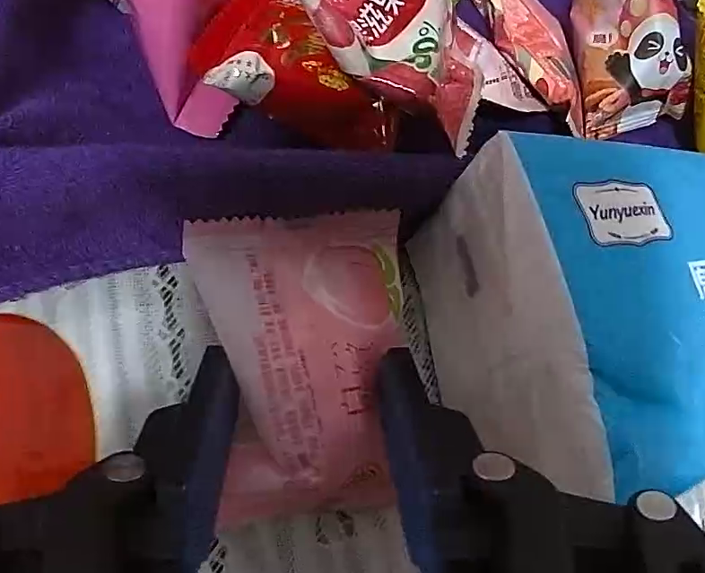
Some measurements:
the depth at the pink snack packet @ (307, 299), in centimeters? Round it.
12 cm.
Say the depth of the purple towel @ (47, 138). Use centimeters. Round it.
10 cm.
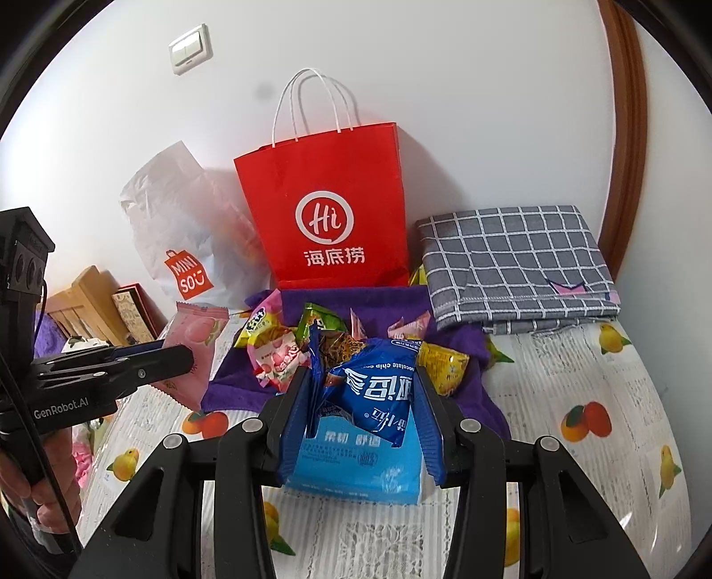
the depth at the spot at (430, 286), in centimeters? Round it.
39 cm.
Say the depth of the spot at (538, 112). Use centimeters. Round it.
31 cm.
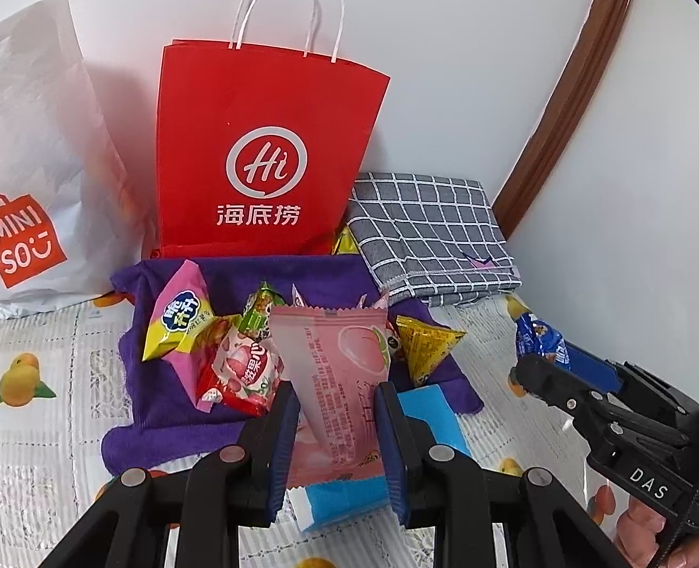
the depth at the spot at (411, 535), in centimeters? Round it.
23 cm.
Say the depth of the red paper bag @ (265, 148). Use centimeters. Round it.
30 cm.
